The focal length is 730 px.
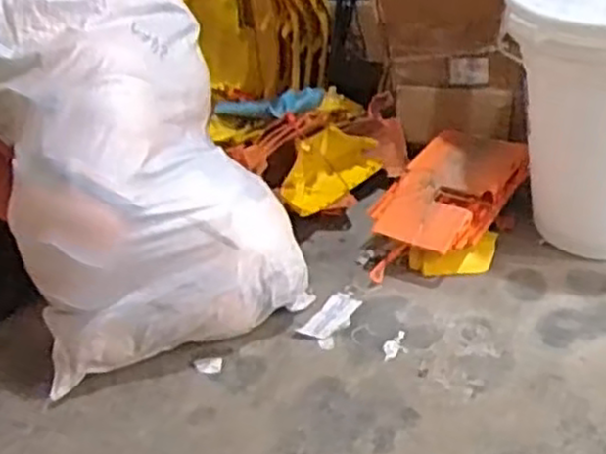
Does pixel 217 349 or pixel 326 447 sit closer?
pixel 326 447

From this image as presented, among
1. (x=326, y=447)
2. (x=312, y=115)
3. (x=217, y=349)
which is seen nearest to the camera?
(x=326, y=447)

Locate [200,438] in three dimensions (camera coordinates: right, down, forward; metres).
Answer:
(-0.183, 0.384, 1.311)

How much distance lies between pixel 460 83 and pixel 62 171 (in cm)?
92.6

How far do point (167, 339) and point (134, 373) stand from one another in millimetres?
107

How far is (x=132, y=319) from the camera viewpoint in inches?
54.29

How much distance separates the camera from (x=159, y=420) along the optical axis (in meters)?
1.366

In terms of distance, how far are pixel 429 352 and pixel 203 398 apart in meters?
0.440

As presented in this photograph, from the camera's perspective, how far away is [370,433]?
1.246 metres

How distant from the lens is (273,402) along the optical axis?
52.96 inches

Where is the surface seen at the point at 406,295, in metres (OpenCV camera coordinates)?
(0.225, 0.149, 1.555)

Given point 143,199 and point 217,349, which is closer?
point 143,199

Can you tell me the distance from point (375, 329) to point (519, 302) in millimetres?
300

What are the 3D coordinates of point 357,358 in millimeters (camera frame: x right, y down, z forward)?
(108, 259, 1405)

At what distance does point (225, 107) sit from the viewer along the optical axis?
188.0 centimetres

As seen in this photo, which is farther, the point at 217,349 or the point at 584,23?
the point at 217,349

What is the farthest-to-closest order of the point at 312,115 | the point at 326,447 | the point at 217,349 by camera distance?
the point at 312,115
the point at 217,349
the point at 326,447

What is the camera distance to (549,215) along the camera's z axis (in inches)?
60.23

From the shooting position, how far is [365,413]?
128.6 cm

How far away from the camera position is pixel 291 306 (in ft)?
4.850

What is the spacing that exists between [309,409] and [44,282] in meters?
0.495

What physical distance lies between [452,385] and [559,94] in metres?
0.562

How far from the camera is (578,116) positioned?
4.383ft
